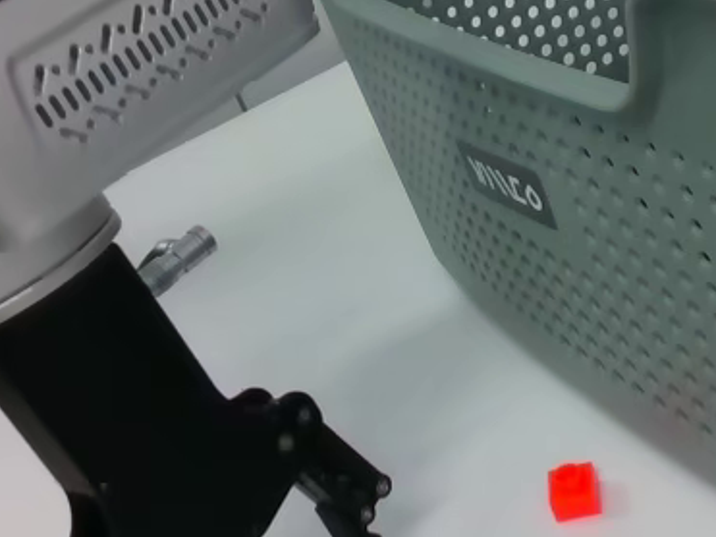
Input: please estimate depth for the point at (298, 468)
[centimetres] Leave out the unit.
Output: 34.1
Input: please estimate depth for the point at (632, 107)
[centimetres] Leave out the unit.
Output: 26.9
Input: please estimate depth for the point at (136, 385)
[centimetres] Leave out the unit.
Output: 29.8
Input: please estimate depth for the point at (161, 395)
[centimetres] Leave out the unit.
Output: 30.3
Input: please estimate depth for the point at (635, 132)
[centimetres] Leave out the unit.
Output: 28.0
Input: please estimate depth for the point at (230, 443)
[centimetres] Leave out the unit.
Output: 31.8
